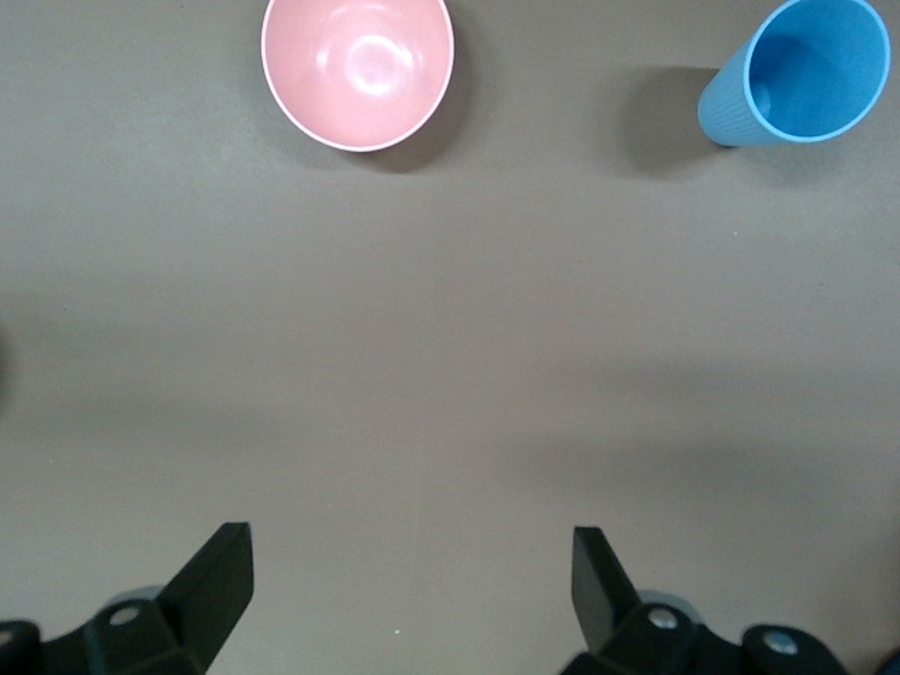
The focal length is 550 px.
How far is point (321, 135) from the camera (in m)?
0.399
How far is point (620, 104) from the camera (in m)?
0.424
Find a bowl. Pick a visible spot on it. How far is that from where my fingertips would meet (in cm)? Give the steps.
Where the fingertips would meet: at (417, 537), depth ~ 16.4 cm
Bowl: at (357, 69), depth ~ 42.3 cm
Forward = object depth - fingertip depth = 42.3 - 16.4 = 25.9 cm
Right of the fingertips ~ -6.4 cm
Down from the fingertips ~ -27.1 cm
Total distance = sqrt(forward**2 + right**2 + down**2) = sqrt(25.9**2 + (-6.4)**2 + (-27.1)**2) = 38.0 cm
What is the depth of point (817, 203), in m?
0.430
